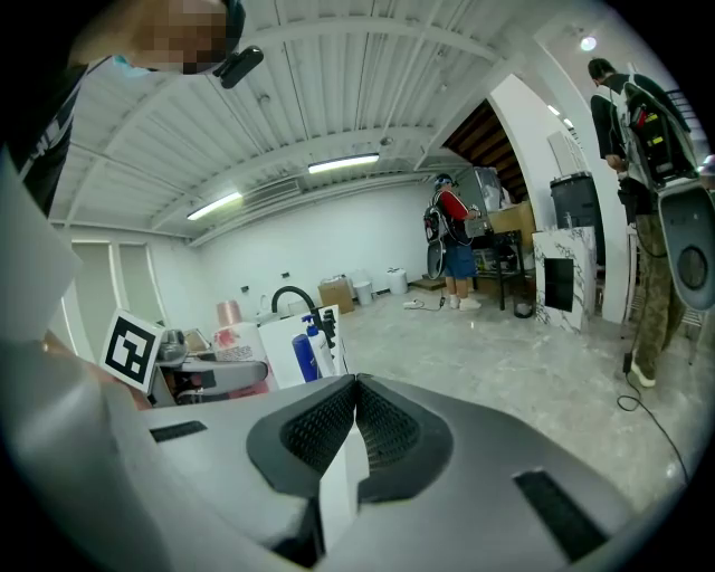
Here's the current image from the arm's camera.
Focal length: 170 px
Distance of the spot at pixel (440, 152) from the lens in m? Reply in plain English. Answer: About 2.75 meters.
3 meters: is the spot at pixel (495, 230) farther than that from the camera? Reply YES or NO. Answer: NO
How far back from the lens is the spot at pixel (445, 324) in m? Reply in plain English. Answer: 1.77 meters or so.
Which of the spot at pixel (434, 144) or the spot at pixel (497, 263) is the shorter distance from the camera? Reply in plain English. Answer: The spot at pixel (497, 263) is closer to the camera.
